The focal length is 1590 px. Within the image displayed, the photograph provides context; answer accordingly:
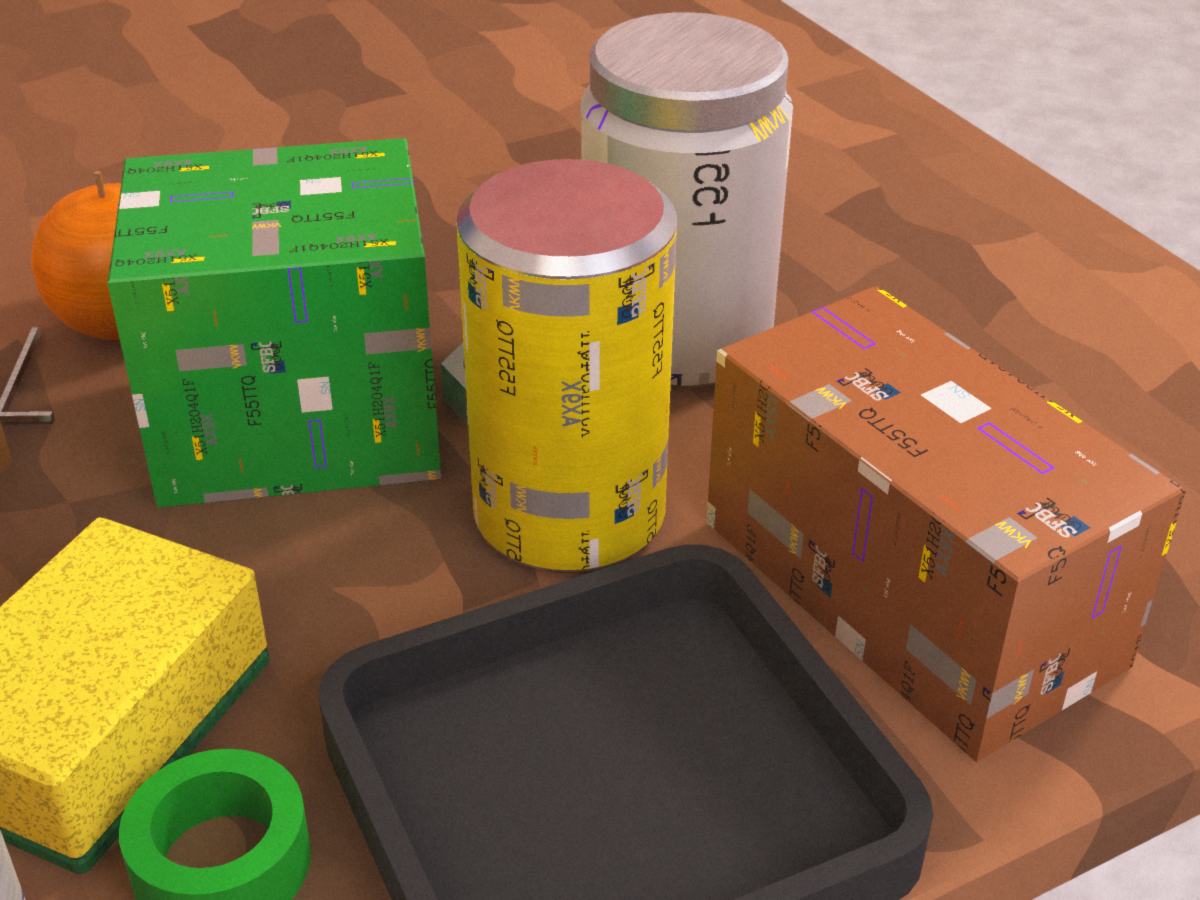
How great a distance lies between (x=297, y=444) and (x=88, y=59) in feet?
1.28

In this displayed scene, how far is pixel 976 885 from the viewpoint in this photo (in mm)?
438

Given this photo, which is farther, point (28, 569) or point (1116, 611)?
point (28, 569)

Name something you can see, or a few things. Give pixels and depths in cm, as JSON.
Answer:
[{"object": "can", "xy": [568, 360], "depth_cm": 46.9}, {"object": "jar", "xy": [708, 159], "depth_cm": 54.2}]

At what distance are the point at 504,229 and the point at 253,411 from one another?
124mm

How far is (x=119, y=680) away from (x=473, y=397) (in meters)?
0.14

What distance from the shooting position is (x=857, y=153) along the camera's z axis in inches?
29.85

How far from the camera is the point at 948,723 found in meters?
0.47

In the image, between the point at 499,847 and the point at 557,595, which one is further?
the point at 557,595

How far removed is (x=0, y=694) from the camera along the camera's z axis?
431 millimetres

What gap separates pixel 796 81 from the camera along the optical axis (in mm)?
819

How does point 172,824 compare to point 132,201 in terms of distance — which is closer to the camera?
point 172,824

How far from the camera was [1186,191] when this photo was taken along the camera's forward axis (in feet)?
8.19

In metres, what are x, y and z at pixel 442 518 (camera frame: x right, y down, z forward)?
(-0.054, 0.024, 0.549)

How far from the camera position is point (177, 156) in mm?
557

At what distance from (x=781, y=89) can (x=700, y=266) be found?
0.07 meters

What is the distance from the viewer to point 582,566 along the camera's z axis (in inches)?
20.51

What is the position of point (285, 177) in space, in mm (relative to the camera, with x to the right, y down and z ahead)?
(-108, -93, 546)
